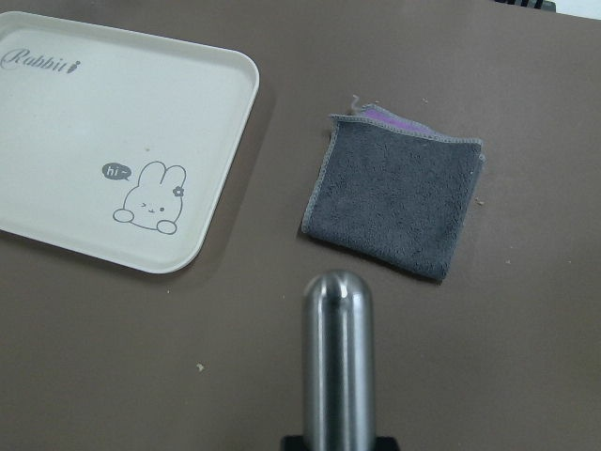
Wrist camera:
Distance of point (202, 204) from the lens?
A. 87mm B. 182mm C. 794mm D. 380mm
D
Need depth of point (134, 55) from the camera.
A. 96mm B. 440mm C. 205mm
B
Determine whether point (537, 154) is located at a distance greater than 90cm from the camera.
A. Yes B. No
B
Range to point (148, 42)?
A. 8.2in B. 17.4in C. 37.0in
B
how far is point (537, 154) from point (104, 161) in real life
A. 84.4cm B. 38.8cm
B
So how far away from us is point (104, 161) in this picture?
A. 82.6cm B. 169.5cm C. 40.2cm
C
